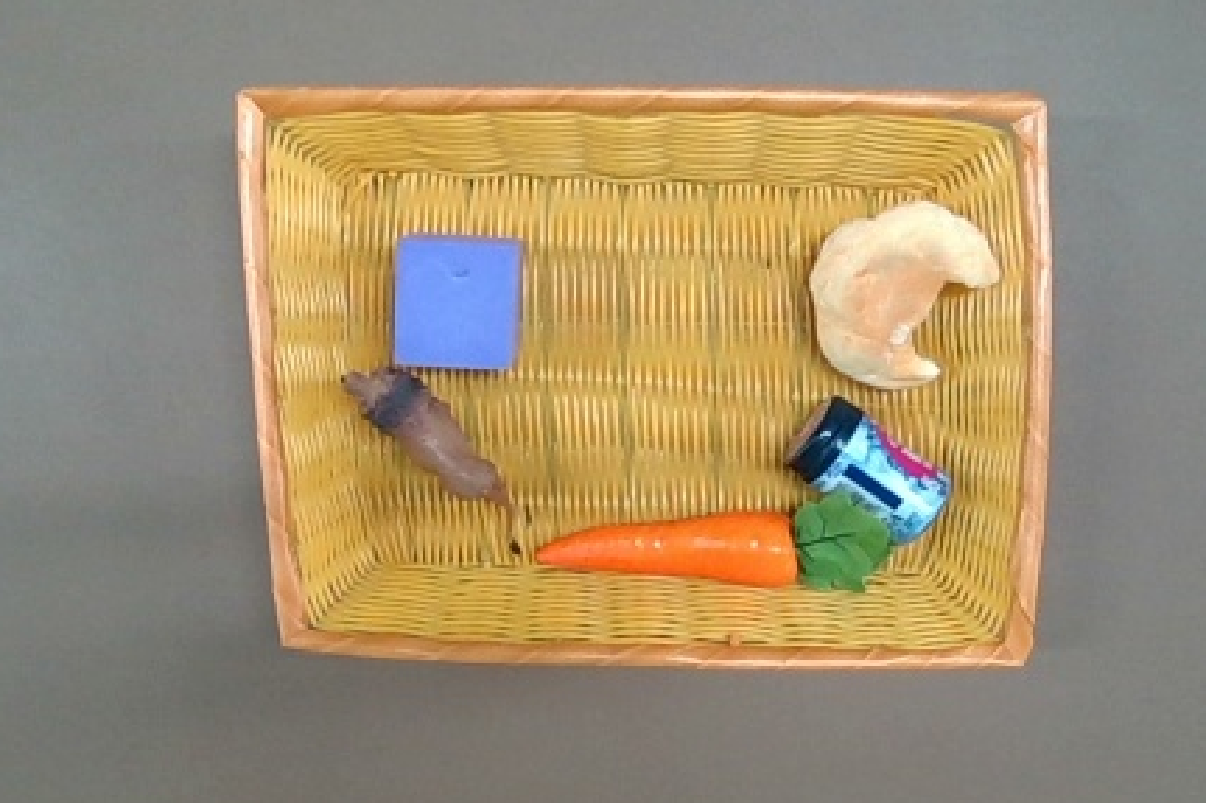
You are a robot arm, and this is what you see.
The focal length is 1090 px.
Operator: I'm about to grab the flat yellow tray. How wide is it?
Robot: 39.2 centimeters
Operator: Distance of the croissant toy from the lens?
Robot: 53.8 centimeters
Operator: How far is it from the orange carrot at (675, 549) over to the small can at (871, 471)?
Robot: 11.2 centimeters
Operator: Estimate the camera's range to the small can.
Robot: 55.9 centimeters
